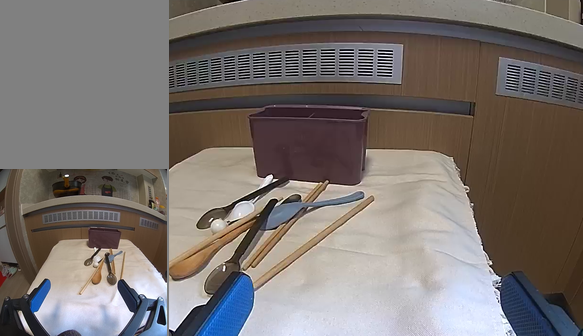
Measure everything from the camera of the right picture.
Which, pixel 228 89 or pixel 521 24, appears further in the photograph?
pixel 228 89

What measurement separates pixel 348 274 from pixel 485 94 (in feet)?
1.484

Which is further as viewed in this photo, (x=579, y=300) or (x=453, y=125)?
(x=579, y=300)

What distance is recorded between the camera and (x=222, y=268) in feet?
0.840

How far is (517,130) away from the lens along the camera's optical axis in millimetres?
572

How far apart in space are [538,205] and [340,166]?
1.622 ft

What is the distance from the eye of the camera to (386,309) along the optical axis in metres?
0.228

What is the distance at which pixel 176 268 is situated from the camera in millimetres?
243

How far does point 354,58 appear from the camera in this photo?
0.547 meters

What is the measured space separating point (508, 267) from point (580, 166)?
0.332 m

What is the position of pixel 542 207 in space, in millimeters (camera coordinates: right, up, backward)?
(409, -90, -631)

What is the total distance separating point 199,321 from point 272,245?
24.4 centimetres

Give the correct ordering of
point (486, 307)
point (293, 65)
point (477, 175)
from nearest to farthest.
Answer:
point (486, 307)
point (293, 65)
point (477, 175)

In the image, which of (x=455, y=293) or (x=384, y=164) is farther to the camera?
(x=384, y=164)

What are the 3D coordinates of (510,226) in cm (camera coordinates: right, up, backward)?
(33.0, -14.0, -65.8)

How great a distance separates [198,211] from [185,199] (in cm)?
5.7

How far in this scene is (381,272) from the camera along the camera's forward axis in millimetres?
272

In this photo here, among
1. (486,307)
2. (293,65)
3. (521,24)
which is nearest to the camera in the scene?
(486,307)

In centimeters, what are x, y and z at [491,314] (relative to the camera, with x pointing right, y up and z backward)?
(10.0, -12.4, -21.7)

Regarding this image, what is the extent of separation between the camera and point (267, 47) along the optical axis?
1.793 ft

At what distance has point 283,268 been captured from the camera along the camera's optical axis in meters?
0.272

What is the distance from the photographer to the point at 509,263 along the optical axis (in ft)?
2.296
